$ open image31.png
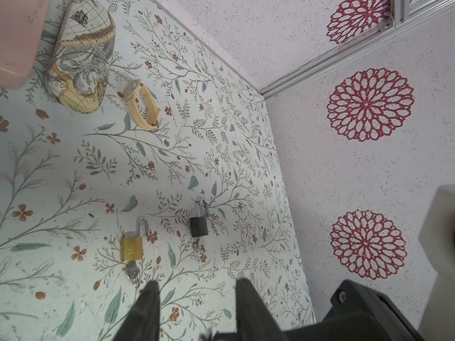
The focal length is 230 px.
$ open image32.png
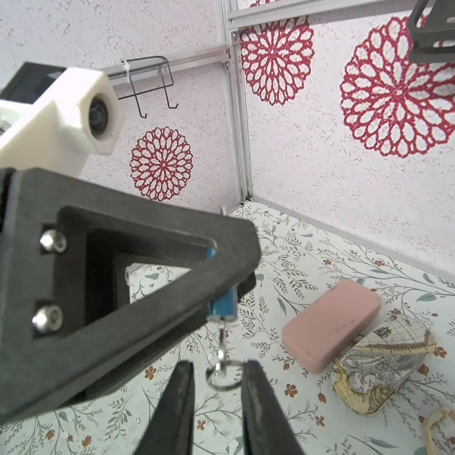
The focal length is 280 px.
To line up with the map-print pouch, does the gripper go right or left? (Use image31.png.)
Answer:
left
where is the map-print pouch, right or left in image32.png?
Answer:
right
